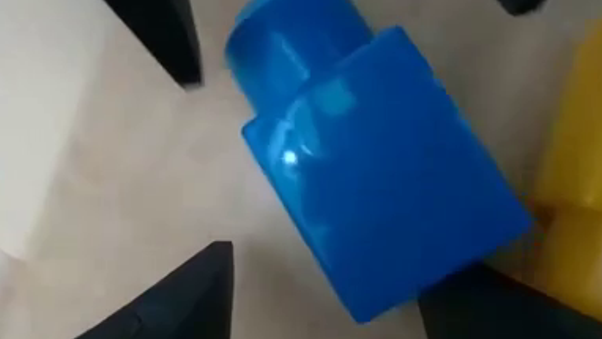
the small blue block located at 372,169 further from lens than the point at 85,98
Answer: no
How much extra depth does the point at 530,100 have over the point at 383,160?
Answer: 2.7 cm
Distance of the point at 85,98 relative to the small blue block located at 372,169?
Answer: 7.6 cm
